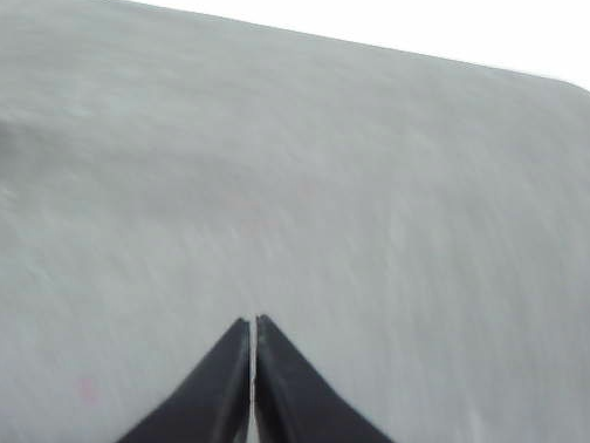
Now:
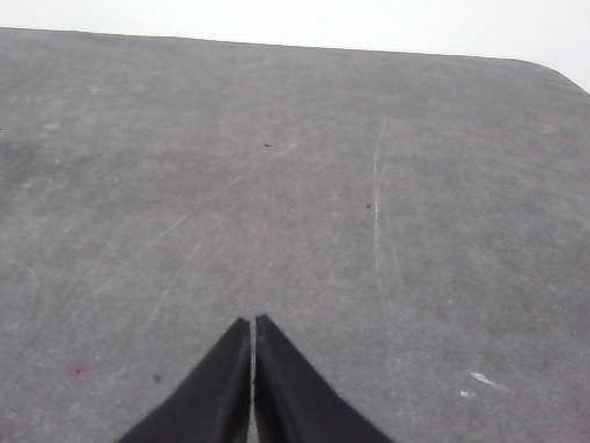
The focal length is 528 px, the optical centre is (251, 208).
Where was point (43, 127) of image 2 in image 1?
[71, 111]
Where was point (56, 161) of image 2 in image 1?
[81, 153]
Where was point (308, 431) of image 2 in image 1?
on the gripper
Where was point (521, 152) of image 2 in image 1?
[550, 192]
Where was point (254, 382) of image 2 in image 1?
on the gripper
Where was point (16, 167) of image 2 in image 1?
[42, 156]
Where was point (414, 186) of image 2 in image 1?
[438, 221]
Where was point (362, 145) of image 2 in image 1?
[389, 167]
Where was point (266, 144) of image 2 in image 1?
[292, 156]
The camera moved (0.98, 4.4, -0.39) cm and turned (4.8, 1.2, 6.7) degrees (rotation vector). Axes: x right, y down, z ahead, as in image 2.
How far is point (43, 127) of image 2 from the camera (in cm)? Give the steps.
Same point in image 1: (71, 111)
Lens distortion: small
Corrected for the turn = (71, 111) rotated by (-4.8, -1.2, -6.7) degrees = (53, 178)
Shift in y = 178 - 127 = 51 px
Pixels from centre = 178 - 208 = -30 px
Depth = (focal length * move down - pixels from centre * move ahead) / shift = (528 * 4.4 - (-30) * (-0.39)) / 51 = (2323.2 - 11.7) / 51 = 2311.5 / 51 = 45.3 cm
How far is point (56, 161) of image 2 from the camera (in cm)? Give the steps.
Same point in image 1: (81, 153)
Lens distortion: small
Corrected for the turn = (81, 153) rotated by (-4.8, -1.2, -6.7) degrees = (67, 218)
Shift in y = 218 - 161 = 57 px
Pixels from centre = 218 - 208 = 10 px
Depth = (focal length * move down - pixels from centre * move ahead) / shift = (528 * 4.4 - 10 * (-0.39)) / 57 = (2323.2 - (-3.9)) / 57 = 2327.1 / 57 = 40.8 cm
